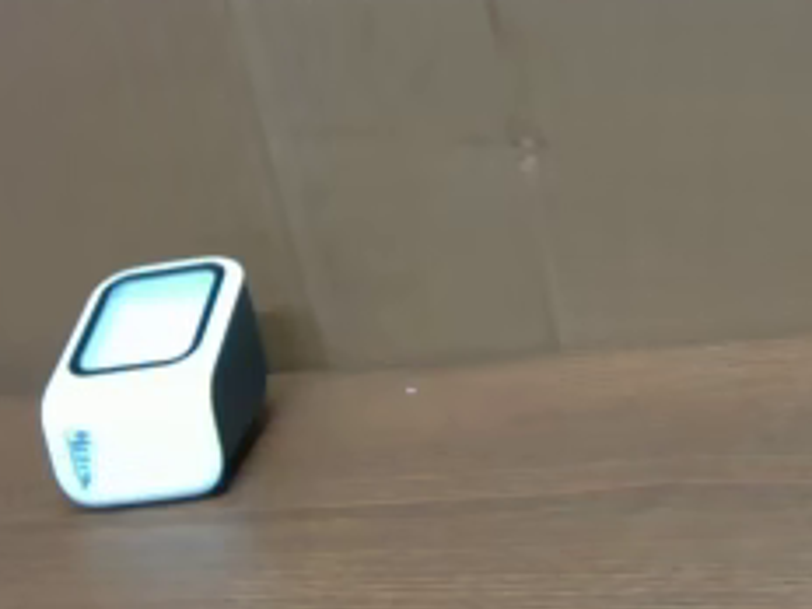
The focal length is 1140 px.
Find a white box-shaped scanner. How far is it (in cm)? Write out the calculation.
Position in the image: (152, 407)
Endpoints: (46, 394), (265, 370)
Size in pixels = √((265 - 46)² + (394 - 370)²) = 220 px
Physical size ≈ 11.2 cm
Depth = focal length × physical size / size in pixels = 1140 × 11.2 / 220 = 58.0 cm
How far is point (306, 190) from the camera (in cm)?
65.0
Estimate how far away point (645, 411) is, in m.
0.572
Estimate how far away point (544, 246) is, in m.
0.634
